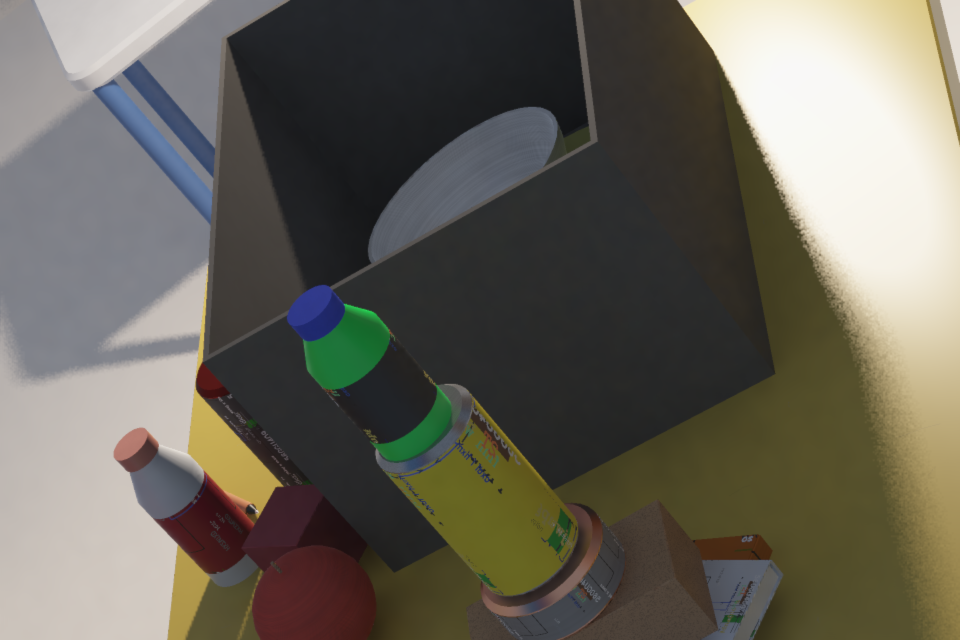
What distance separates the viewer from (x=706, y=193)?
80.32 inches

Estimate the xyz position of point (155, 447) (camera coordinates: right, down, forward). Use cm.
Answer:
(-22.7, 8.9, 210.7)

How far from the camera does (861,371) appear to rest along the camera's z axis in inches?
75.47

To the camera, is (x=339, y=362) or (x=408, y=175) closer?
(x=339, y=362)

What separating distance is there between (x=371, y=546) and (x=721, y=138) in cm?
39.5

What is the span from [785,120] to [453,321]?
14.28 inches

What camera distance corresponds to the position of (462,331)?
76.22 inches

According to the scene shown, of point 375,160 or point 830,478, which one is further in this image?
point 375,160

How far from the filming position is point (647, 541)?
1.785m

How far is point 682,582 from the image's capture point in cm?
175.6

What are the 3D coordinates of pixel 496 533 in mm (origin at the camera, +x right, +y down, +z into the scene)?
(9, 122, 1723)

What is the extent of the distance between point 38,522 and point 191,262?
1.459ft

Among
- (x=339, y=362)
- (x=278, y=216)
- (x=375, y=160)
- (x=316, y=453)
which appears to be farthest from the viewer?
(x=375, y=160)

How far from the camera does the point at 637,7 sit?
212.8 centimetres

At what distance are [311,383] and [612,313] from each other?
0.201m

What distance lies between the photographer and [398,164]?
2332mm

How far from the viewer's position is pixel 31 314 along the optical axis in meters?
4.201
